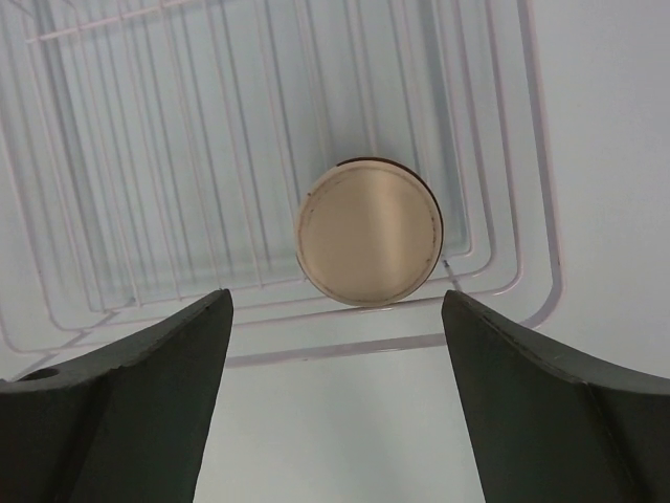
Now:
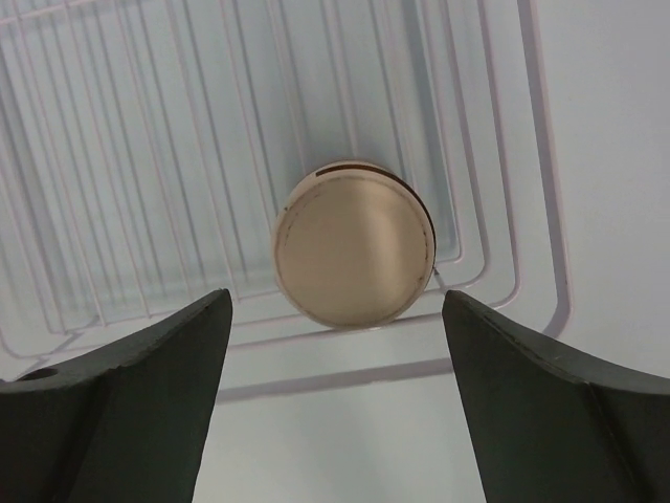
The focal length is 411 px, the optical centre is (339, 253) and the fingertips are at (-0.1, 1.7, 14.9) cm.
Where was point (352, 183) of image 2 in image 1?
[368, 173]
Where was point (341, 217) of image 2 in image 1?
[358, 202]
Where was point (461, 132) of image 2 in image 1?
[472, 136]
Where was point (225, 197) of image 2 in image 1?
[253, 192]
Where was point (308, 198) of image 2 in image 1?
[329, 185]
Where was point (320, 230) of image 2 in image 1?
[339, 213]
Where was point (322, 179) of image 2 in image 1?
[342, 169]
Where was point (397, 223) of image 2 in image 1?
[408, 209]
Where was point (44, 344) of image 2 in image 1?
[85, 320]
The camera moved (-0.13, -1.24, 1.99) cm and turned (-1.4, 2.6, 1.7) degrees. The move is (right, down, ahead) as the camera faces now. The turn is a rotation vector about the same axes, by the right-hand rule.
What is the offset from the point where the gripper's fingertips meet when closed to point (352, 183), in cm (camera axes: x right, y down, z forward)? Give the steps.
In image 1: (368, 173)
Lens distortion: small
With the camera's turn undone = (368, 173) rotated by (1.4, -2.6, -1.7) degrees = (347, 162)
Disparity in y = 162 - 183 = -21 px
Pixels from centre = 162 - 253 = -91 px
Depth = (focal length * move down - pixels from centre * move ahead) / disparity = (411 * (-1.24) - (-91) * 1.99) / (-21) = (-509.64 - (-181.09)) / (-21) = -328.55 / (-21) = 15.6 cm
Right of the camera = (x - centre x) * depth / focal length = (352 - 339) * 15.6 / 411 = 0.5 cm
Down from the camera = (y - centre y) * depth / focal length = (183 - 253) * 15.6 / 411 = -2.7 cm
Offset = (right, down, depth) - fingertips = (0.5, -2.7, 15.6) - (-0.1, 1.7, 14.9) = (0.6, -4.4, 0.7) cm
Between the fingers? no
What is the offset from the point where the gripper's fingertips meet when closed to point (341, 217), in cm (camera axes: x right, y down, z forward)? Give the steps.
In image 1: (358, 202)
Lens distortion: small
With the camera's turn undone = (358, 202) rotated by (1.4, -2.6, -1.7) degrees = (338, 192)
Disparity in y = 192 - 217 = -25 px
Pixels from centre = 192 - 253 = -61 px
Depth = (focal length * move down - pixels from centre * move ahead) / disparity = (411 * (-1.24) - (-61) * 1.99) / (-25) = (-509.64 - (-121.39)) / (-25) = -388.25 / (-25) = 15.5 cm
Right of the camera = (x - centre x) * depth / focal length = (341 - 339) * 15.5 / 411 = 0.1 cm
Down from the camera = (y - centre y) * depth / focal length = (217 - 253) * 15.5 / 411 = -1.4 cm
Offset = (right, down, depth) - fingertips = (0.1, -1.4, 15.5) - (-0.1, 1.7, 14.9) = (0.2, -3.1, 0.6) cm
Between the fingers? no
